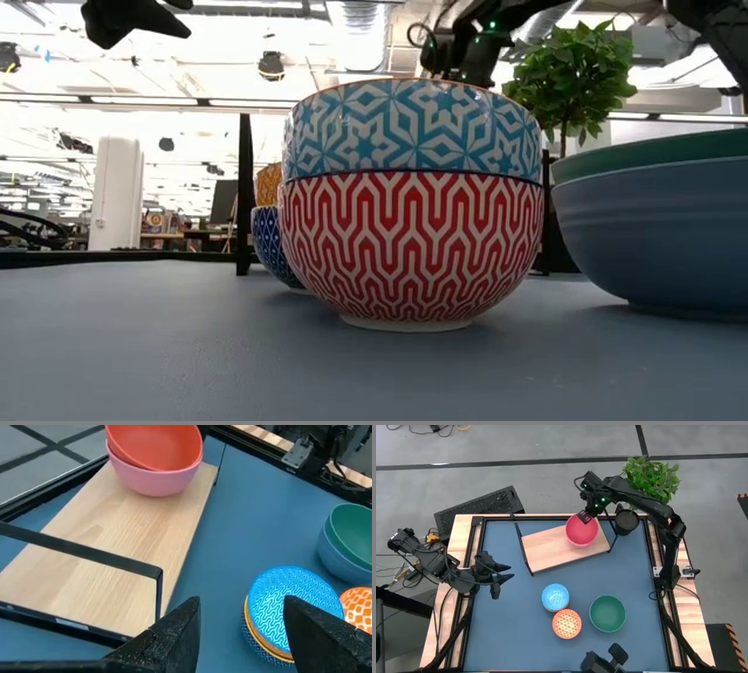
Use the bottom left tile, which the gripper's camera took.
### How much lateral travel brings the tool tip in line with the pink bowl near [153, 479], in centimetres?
left: 10.5 cm

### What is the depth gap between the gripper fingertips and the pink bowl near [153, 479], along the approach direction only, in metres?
roughly 0.301 m

